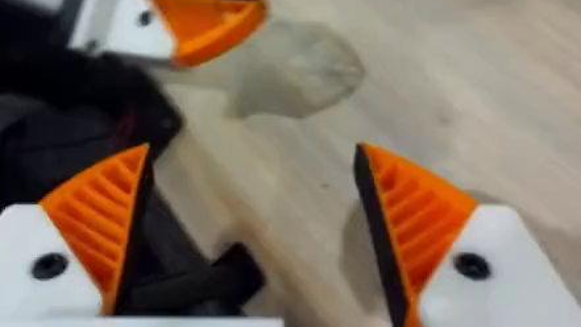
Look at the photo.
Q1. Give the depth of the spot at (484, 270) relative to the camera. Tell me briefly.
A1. About 111 millimeters.

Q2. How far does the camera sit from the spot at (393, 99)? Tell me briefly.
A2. I'd say 397 millimeters.

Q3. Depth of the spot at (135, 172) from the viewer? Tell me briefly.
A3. Looks like 186 millimeters.

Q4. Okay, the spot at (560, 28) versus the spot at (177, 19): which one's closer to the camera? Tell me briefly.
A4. Should be the spot at (177, 19).

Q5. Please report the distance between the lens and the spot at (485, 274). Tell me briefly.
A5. I'd say 110 millimeters.

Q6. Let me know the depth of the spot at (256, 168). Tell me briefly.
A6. I'd say 444 millimeters.

